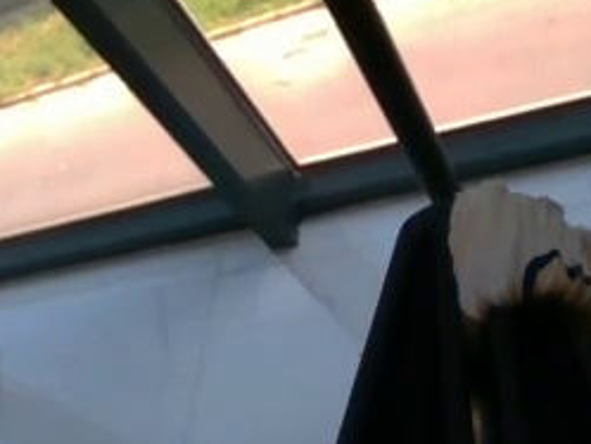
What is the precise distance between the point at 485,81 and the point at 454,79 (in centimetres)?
4.7

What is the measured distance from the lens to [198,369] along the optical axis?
1.228 meters

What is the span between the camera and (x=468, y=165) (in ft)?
3.958

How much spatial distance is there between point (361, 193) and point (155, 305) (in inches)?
15.50

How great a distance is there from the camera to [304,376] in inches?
44.84

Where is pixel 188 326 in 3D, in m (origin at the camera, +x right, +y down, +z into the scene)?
(-0.166, 0.167, 1.278)

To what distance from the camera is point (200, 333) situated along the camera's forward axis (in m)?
1.262

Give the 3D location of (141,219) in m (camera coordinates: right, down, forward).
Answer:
(-0.260, -0.004, 1.391)

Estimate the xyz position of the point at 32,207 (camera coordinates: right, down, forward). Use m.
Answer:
(-0.472, -0.026, 1.491)

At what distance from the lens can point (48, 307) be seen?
1442 millimetres

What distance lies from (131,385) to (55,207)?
1.288ft

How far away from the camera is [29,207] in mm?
1493

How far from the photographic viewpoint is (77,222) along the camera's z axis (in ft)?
4.811

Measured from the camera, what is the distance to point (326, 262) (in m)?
1.227

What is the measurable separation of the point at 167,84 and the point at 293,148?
0.287 metres

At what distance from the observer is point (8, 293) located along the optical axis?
59.28 inches
